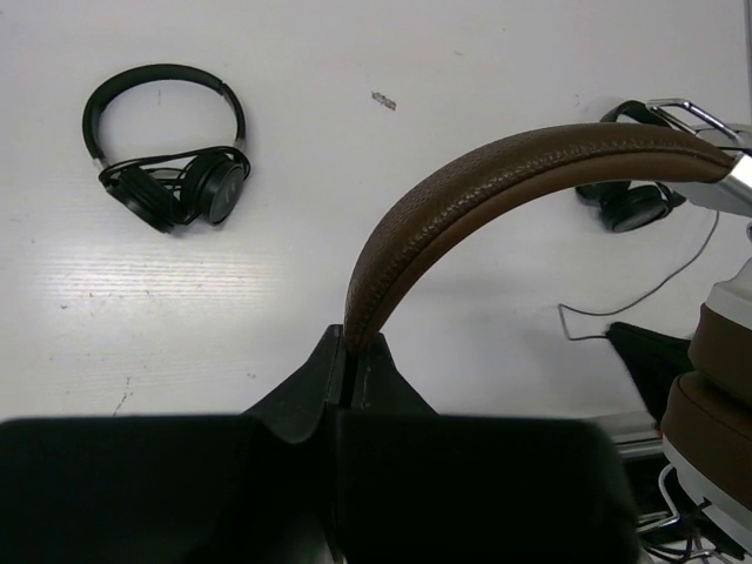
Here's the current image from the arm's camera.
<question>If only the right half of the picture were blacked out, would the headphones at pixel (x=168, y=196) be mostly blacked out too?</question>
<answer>no</answer>
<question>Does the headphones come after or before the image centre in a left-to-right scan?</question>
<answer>before</answer>
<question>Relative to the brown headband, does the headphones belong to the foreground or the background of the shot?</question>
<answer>the background</answer>
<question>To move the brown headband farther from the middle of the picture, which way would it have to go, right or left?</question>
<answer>right</answer>
